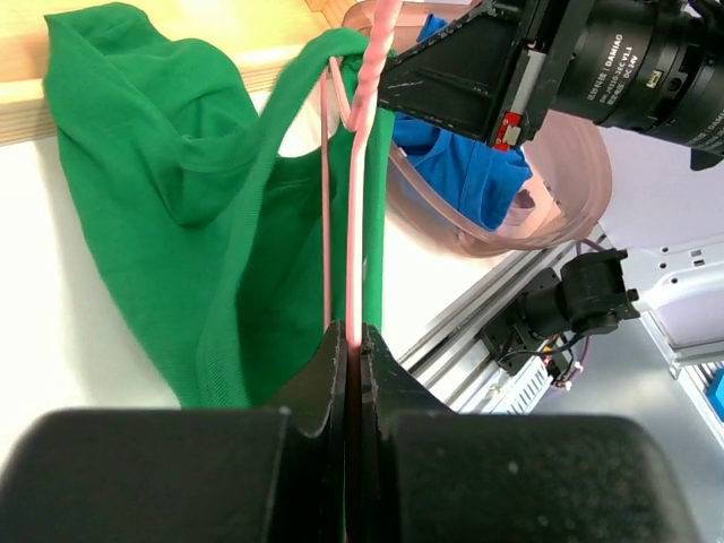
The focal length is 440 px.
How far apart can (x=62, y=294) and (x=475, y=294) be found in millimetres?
442

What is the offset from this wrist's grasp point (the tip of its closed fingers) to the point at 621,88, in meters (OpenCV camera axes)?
(0.126, -0.109, 0.060)

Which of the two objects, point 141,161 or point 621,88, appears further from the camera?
point 141,161

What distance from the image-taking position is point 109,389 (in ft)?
1.080

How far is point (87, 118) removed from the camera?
336 mm

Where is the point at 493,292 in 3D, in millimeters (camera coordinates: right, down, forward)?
(173, 22, 587)

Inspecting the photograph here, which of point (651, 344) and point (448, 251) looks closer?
point (448, 251)

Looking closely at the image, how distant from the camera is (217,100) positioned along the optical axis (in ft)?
1.348

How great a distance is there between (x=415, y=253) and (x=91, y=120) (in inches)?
13.85

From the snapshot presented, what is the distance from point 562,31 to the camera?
0.194 metres

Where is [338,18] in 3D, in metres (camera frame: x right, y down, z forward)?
(-0.033, -0.341, 0.580)

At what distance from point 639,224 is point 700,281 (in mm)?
366

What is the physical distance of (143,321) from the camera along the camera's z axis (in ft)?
1.063

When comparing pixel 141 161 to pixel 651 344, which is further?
pixel 651 344

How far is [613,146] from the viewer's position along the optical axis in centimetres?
71.5

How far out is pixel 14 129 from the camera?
13.37 inches

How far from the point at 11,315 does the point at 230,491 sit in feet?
1.227

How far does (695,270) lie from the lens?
43.4 cm

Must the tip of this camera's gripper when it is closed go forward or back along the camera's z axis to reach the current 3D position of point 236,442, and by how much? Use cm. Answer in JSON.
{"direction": "back", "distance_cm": 11.7}

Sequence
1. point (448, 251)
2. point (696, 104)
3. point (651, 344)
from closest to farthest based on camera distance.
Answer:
point (696, 104) → point (448, 251) → point (651, 344)

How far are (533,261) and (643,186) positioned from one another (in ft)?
0.831

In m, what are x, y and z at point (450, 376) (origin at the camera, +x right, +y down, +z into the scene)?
(0.099, 0.114, 0.502)

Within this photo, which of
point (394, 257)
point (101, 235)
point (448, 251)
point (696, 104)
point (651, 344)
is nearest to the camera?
point (696, 104)

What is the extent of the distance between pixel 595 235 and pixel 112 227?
75.5 centimetres

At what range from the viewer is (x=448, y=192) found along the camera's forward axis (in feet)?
1.656

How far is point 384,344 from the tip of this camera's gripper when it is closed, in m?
0.030

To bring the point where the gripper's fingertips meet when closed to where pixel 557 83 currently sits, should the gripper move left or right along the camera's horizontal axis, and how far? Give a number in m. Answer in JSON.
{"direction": "right", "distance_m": 0.094}
